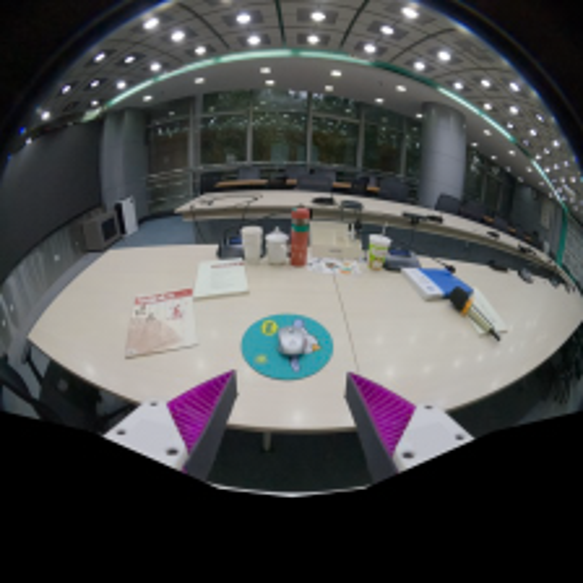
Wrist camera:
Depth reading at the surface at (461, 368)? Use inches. ~17.7 inches
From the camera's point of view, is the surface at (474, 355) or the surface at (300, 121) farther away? The surface at (300, 121)
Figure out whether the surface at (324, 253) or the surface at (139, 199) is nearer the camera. The surface at (324, 253)
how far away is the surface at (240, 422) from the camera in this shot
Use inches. ~14.2 inches
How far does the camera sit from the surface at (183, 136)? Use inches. ~150.5 inches
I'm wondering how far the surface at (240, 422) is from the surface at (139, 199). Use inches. ~212.8 inches
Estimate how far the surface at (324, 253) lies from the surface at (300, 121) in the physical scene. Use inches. ~191.6 inches
